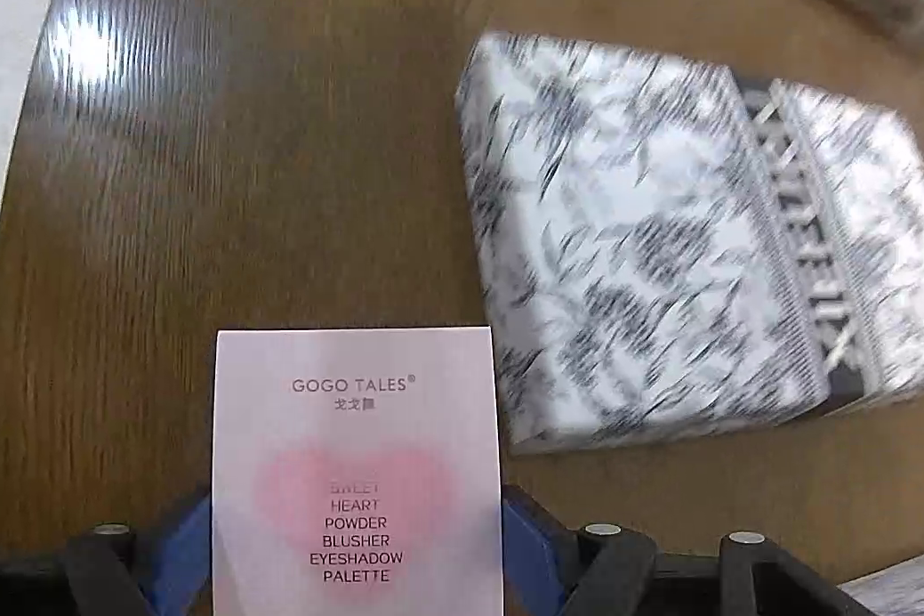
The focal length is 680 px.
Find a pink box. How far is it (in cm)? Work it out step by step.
Pixel: (355, 508)
Opposite edges: (212, 515), (501, 512)
Size in the image = sqrt((501 - 212)^2 + (515 - 512)^2) = 289 px
Real size ≈ 5.8 cm
Distance from the camera = focal length * real size / size in the image = 680 * 5.8 / 289 = 13.6 cm
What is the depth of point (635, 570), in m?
0.085
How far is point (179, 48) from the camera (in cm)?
23.0
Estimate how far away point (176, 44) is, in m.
0.231
